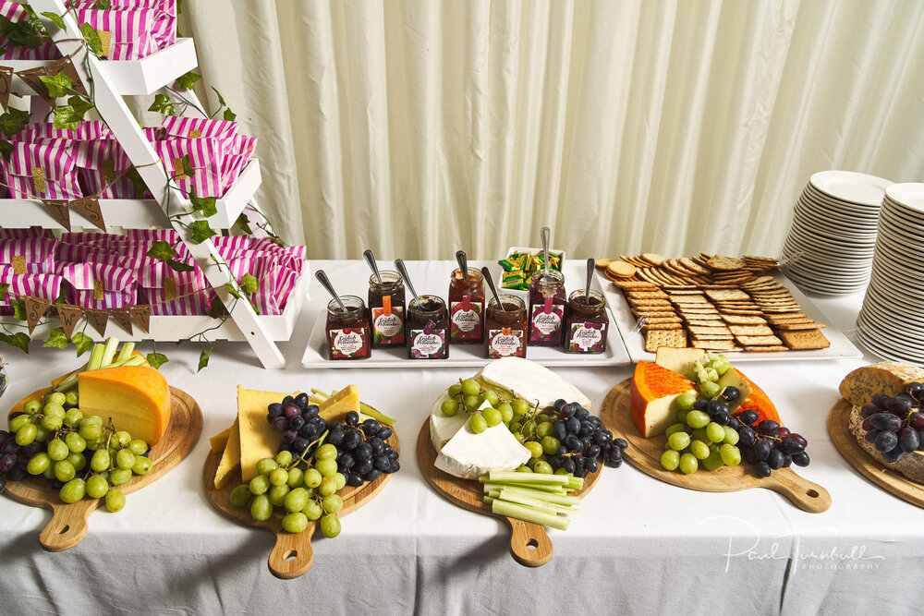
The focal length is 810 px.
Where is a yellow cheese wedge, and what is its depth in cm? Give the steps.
Position in the image: (127, 399)
Edge pixels: (78, 378), (169, 417)
Apparent size = sqrt((169 - 78)**2 + (417 - 378)**2) = 99 px
Actual size ~ 13.9 cm
Distance = focal length * actual size / apparent size = 810 * 13.9 / 99 = 113.7 cm
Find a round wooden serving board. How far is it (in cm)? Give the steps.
Position in the image: (701, 478)
Edge pixels: (600, 417), (825, 510)
Apparent size = sqrt((825 - 600)**2 + (510 - 417)**2) = 243 px
Actual size ~ 33.6 cm
Distance = focal length * actual size / apparent size = 810 * 33.6 / 243 = 112.0 cm
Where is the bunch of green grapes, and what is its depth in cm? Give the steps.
Position in the image: (78, 449)
Edge pixels: (15, 414), (129, 478)
Apparent size = sqrt((129 - 15)**2 + (478 - 414)**2) = 131 px
Actual size ~ 17.6 cm
Distance = focal length * actual size / apparent size = 810 * 17.6 / 131 = 108.8 cm
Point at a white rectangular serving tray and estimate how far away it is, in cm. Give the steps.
Position in the image: (738, 356)
Edge pixels: (614, 318), (862, 353)
Apparent size = sqrt((862 - 614)**2 + (353 - 318)**2) = 250 px
Actual size ~ 43.1 cm
Distance = focal length * actual size / apparent size = 810 * 43.1 / 250 = 139.6 cm
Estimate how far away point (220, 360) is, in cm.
136.2
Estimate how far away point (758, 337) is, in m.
1.37
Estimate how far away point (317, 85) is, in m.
1.91
